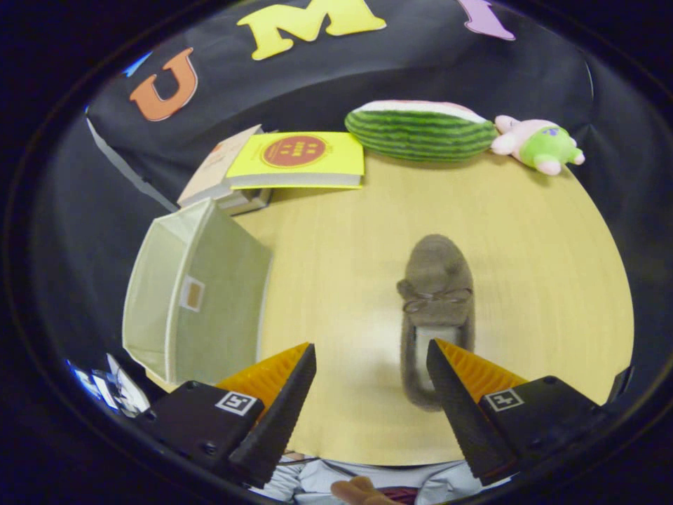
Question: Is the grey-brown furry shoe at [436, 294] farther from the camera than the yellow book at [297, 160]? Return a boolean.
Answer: False

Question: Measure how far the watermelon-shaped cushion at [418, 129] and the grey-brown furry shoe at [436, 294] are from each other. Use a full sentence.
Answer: As the crow flies, the watermelon-shaped cushion at [418, 129] to the grey-brown furry shoe at [436, 294] is 323mm.

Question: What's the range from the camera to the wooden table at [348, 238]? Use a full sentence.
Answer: In this image, the depth of the wooden table at [348, 238] is roughly 383mm.

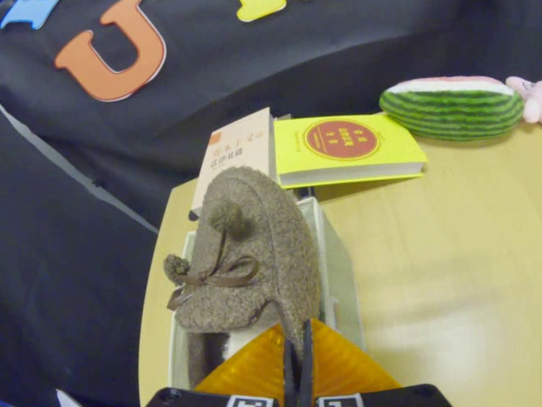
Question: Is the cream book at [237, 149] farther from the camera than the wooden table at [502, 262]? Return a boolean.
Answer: True

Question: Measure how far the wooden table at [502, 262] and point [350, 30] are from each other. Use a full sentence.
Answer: As the crow flies, the wooden table at [502, 262] to point [350, 30] is 643mm.

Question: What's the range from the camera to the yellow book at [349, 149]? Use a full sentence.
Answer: In this image, the depth of the yellow book at [349, 149] is roughly 465mm.

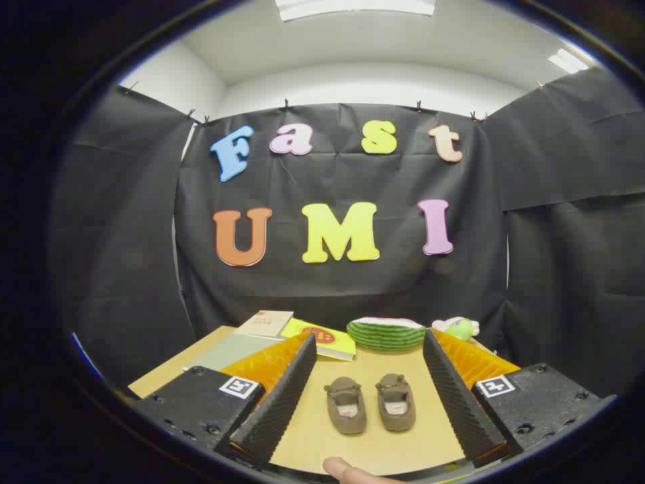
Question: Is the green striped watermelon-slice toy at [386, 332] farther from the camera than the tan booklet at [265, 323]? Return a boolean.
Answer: False

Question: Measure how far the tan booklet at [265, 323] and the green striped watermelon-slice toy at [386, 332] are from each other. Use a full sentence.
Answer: As the crow flies, the tan booklet at [265, 323] to the green striped watermelon-slice toy at [386, 332] is 455mm.

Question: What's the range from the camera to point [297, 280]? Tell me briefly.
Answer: In this image, the depth of point [297, 280] is roughly 1036mm.

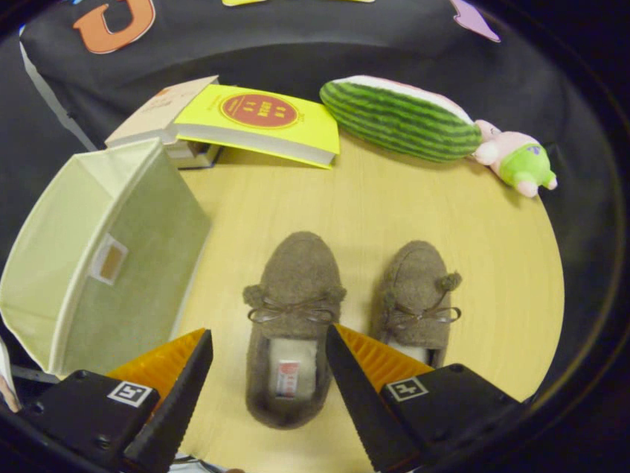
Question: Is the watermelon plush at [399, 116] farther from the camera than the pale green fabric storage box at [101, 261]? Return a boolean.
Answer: True

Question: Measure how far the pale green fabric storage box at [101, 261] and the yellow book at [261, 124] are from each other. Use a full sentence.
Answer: As the crow flies, the pale green fabric storage box at [101, 261] to the yellow book at [261, 124] is 333mm.

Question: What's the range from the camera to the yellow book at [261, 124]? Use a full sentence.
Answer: In this image, the depth of the yellow book at [261, 124] is roughly 356mm.

